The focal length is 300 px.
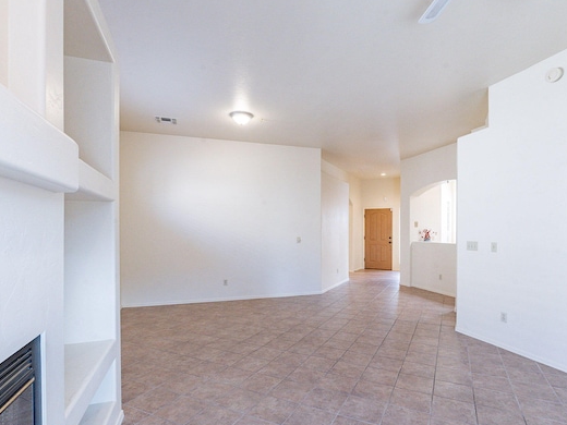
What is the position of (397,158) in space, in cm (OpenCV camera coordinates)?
(264, -123, 684)

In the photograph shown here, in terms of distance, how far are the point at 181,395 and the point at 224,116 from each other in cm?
352

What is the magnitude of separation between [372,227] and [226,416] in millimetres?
8717

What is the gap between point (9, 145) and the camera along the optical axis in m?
0.71

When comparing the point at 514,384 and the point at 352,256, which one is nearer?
the point at 514,384

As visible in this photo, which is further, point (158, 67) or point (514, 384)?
point (158, 67)

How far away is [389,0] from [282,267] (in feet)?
15.2

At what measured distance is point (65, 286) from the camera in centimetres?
190

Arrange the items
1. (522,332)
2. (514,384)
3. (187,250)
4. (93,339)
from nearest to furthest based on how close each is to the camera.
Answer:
(93,339) < (514,384) < (522,332) < (187,250)

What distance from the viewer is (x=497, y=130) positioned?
131 inches

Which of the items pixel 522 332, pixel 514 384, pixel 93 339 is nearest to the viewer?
pixel 93 339

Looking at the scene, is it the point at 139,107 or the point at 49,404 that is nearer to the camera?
the point at 49,404

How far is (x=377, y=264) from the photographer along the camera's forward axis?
999 centimetres

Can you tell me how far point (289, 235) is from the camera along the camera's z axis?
5926mm

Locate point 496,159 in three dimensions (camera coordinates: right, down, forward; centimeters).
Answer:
(243, -60, 333)

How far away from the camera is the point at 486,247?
11.2 ft

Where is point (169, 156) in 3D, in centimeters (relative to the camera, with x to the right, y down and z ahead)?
(-200, -98, 540)

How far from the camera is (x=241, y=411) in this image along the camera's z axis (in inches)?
85.6

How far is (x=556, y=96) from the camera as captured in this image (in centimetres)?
280

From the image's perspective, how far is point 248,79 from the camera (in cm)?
332

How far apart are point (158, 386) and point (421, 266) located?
18.8ft

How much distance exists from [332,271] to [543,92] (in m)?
4.96

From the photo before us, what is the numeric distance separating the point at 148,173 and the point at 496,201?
203 inches
